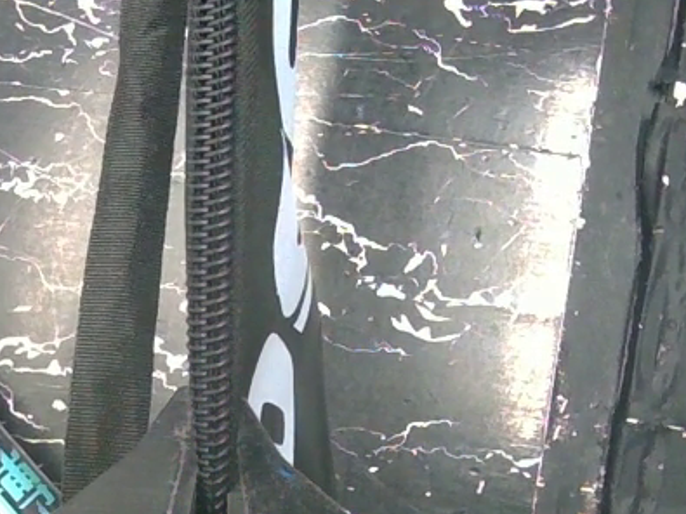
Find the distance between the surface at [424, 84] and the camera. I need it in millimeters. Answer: 427 mm.
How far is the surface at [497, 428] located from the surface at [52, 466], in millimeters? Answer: 240 mm.
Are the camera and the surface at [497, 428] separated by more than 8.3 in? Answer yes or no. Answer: Yes.
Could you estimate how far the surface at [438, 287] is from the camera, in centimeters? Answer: 40.8 cm.
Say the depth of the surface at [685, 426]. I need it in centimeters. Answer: 39.8 cm.
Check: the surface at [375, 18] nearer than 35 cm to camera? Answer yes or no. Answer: No.
